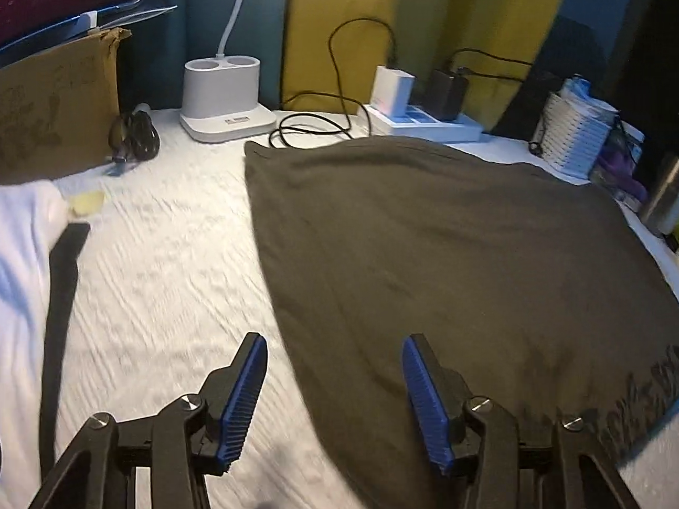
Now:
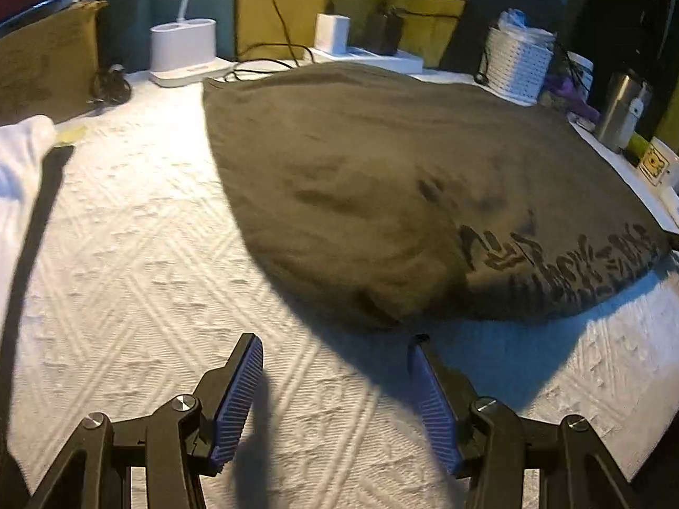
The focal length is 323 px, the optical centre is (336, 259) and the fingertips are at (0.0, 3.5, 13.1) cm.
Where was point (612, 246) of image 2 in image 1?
[653, 381]
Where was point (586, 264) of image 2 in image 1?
[629, 411]
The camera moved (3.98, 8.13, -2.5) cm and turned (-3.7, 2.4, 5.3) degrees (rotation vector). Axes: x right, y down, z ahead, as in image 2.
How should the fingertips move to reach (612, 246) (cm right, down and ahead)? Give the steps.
Same point in image 1: (653, 381)
Lens distortion: too large to triangulate
Estimated depth ≈ 20.9 cm
Right of the camera ≈ 24.8 cm
Down from the camera ≈ -1.1 cm
From the fingertips = (right, down, depth) − fingertips = (24.8, -1.1, 20.9) − (0.0, 3.5, 13.1) = (24.8, -4.6, 7.8) cm
Would closing now pinch that exact spot? no
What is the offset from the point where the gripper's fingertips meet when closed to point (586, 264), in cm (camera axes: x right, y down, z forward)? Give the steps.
Same point in image 1: (629, 411)
Lens distortion: too large to triangulate
Estimated depth ≈ 18.8 cm
Right of the camera ≈ 18.8 cm
Down from the camera ≈ 0.4 cm
From the fingertips = (right, down, depth) − fingertips = (18.8, 0.4, 18.8) − (0.0, 3.5, 13.1) = (18.8, -3.1, 5.7) cm
Would closing now pinch that exact spot? no
